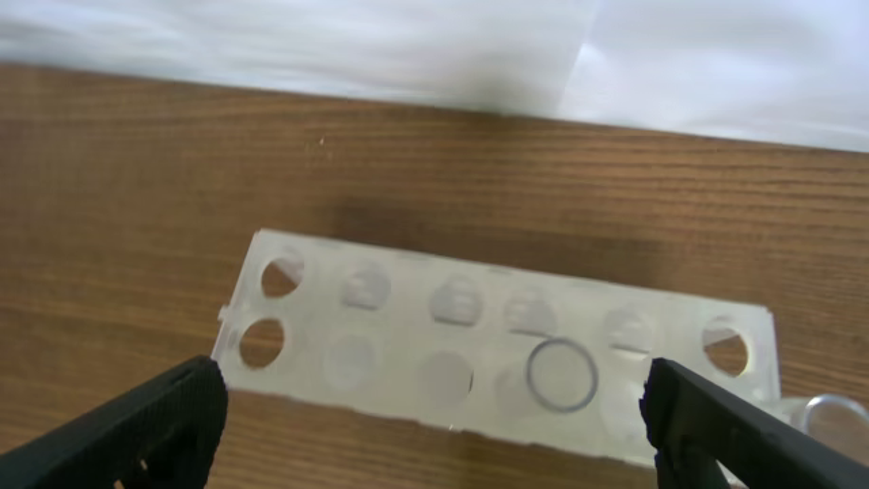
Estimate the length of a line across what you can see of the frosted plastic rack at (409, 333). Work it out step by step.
True size ≈ 18.4 cm
Edge pixels: (222, 310), (779, 397)
Size in pixels = sqrt((779 - 222)^2 + (397 - 310)^2) = 564 px
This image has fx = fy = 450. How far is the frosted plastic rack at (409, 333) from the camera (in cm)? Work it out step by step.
Distance = focal length * true size / size in pixels = 450 * 18.4 / 564 = 14.7 cm
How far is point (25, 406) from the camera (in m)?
0.23
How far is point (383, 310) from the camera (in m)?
0.15
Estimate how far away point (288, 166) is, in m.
0.28
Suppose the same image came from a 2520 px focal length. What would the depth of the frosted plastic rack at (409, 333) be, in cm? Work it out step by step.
Distance = focal length * true size / size in pixels = 2520 * 18.4 / 564 = 82.2 cm
